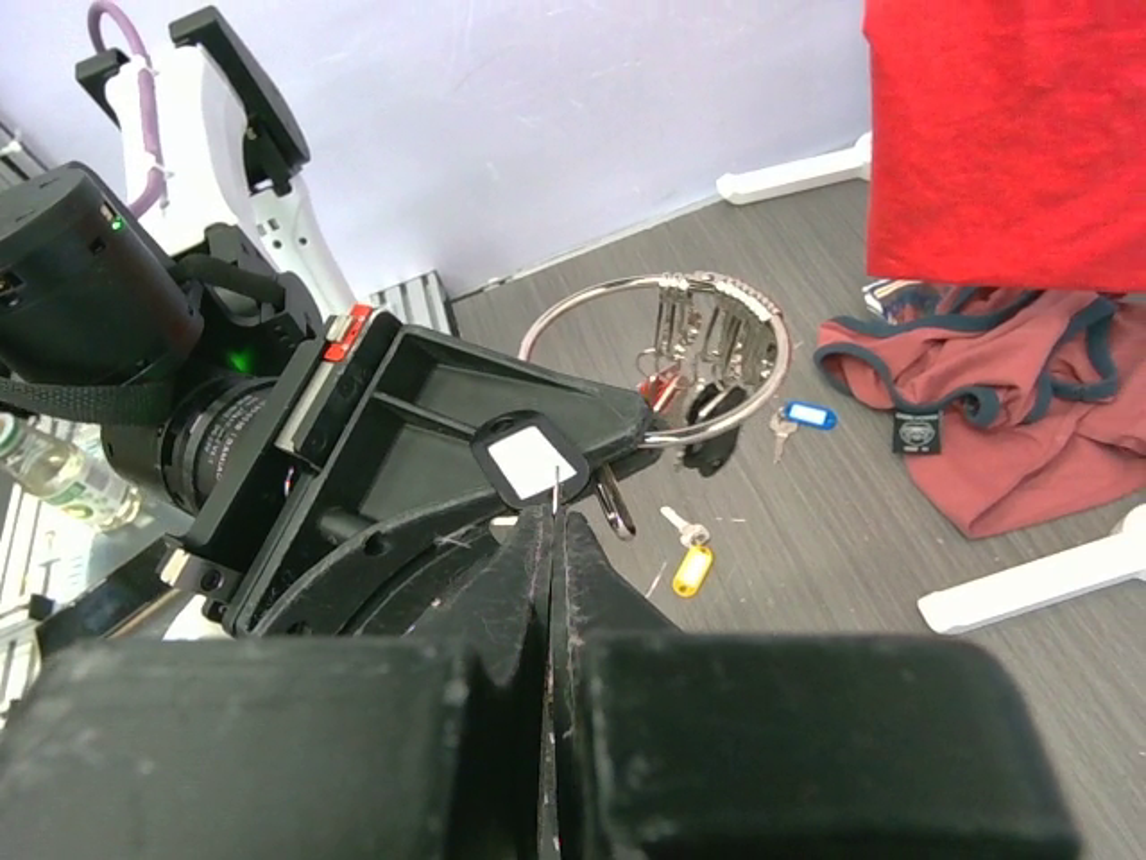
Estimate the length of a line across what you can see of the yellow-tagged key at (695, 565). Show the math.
Physical span ≈ 4.9 cm
Endpoints: (680, 596), (705, 546)
Span in the image = √((705 − 680)² + (596 − 546)²) = 56 px
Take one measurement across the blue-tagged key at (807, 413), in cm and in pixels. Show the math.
Physical span ≈ 5.0 cm
Endpoints: (784, 408), (837, 421)
Span in the image = √((837 − 784)² + (421 − 408)²) = 55 px
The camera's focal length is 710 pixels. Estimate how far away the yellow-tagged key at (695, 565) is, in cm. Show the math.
Distance = focal length × physical span ÷ span in the image = 710 × 4.9 ÷ 56 = 62.1 cm
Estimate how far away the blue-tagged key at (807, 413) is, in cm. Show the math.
Distance = focal length × physical span ÷ span in the image = 710 × 5.0 ÷ 55 = 64.5 cm
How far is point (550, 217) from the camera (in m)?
0.884
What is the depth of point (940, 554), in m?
0.571
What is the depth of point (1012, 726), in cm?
3.2
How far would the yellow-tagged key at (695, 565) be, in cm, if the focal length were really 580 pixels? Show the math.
Distance = focal length × physical span ÷ span in the image = 580 × 4.9 ÷ 56 = 50.8 cm
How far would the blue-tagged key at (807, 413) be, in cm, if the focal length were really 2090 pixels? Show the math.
Distance = focal length × physical span ÷ span in the image = 2090 × 5.0 ÷ 55 = 190.0 cm
